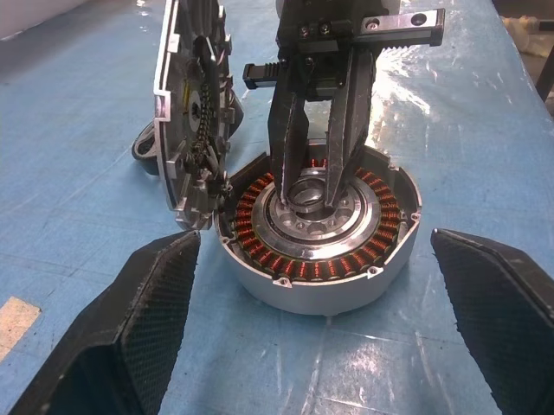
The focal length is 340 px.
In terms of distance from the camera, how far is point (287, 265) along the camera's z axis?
14.1cm

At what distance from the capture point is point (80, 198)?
23.3cm

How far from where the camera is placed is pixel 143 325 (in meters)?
0.067

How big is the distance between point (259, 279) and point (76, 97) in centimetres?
33.4

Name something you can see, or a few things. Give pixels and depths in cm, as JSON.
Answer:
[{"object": "lid", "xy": [186, 113], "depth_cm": 12.0}]

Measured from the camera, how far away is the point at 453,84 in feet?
0.882

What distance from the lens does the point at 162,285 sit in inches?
2.97

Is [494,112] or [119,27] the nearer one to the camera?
[494,112]

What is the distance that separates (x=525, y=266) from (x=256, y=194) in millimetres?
120

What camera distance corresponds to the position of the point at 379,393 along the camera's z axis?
12.6 centimetres

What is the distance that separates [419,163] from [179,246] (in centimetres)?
16.9

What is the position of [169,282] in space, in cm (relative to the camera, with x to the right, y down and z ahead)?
(-2.5, 1.7, 8.0)

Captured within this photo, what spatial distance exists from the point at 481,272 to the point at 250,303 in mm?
104

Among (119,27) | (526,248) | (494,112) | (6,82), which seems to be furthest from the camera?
(119,27)

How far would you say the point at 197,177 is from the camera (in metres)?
0.136

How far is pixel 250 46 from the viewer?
38.2 centimetres

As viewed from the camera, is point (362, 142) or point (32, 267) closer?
point (362, 142)

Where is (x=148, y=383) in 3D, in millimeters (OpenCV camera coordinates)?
(-26, 35, 68)
